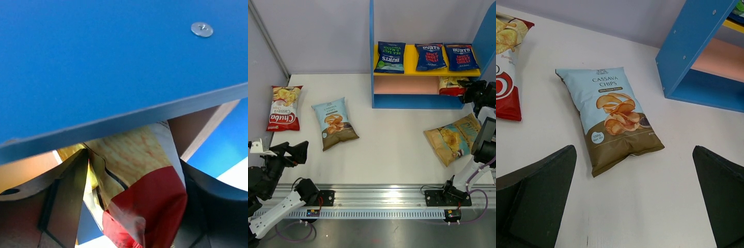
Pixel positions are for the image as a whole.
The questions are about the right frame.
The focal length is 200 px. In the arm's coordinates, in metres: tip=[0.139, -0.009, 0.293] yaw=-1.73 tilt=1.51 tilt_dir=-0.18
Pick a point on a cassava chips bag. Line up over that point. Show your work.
Cassava chips bag: pixel (610, 116)
Where the gripper would land: (582, 224)
Offset right in the picture ≈ 0.015 m
Offset up in the picture ≈ 0.205 m
Picture right, in the arm's axes = (cos(yaw), sin(yaw)) = (cos(-1.73), sin(-1.73)) = (-0.159, -0.987)
Picture up, in the arm's axes = (-sin(yaw), cos(yaw)) = (0.987, -0.159)
Move = offset right · picture right + offset up · picture up = 0.015 · (-0.159, -0.987) + 0.205 · (0.987, -0.159) = (0.200, -0.047) m
Target = tip + move = (0.139, -0.009) + (0.200, -0.047) = (0.339, -0.056) m
Distance to move = √(0.200² + (-0.047)²) = 0.205 m
Lined up already (within 0.02 m)? 0.205 ≥ 0.02, so no
